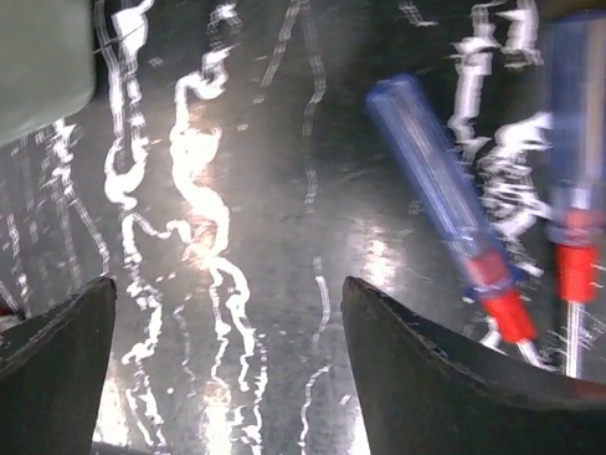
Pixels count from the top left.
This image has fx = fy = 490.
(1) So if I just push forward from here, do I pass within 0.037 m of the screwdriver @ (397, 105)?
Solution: Nope
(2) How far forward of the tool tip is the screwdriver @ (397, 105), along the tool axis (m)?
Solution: 0.075 m along the approach axis.
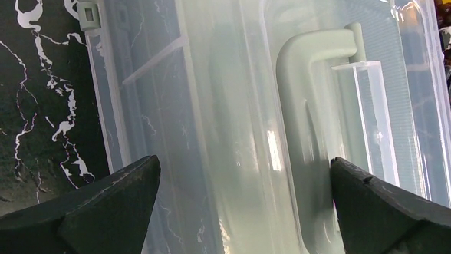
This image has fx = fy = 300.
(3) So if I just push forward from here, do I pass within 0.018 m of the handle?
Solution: Nope
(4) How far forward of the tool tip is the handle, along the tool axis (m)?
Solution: 0.013 m along the approach axis.
